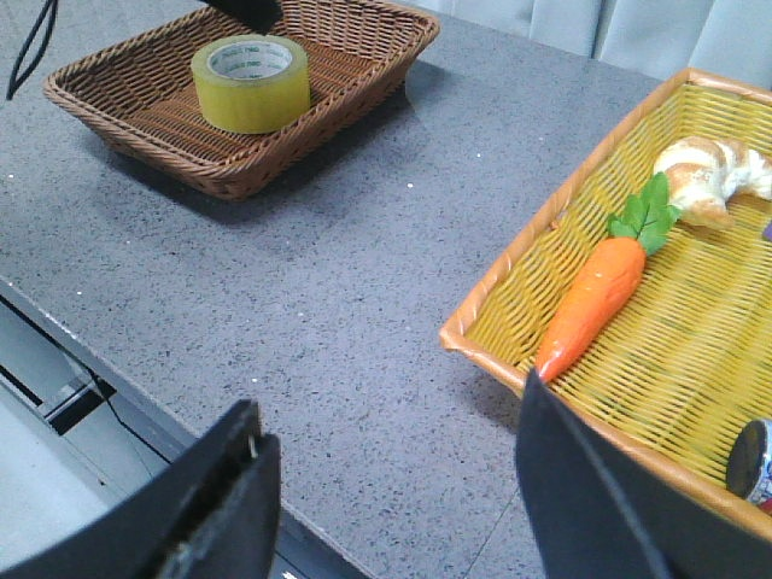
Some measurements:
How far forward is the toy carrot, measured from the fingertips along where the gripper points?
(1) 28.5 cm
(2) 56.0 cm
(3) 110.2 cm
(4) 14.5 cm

(1)

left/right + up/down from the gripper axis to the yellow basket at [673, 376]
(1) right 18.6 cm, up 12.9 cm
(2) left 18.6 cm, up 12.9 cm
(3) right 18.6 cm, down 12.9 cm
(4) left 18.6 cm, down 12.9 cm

(3)

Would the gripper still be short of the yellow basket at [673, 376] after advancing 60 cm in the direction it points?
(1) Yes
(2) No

(2)

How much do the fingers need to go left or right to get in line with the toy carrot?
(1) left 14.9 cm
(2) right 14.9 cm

(2)

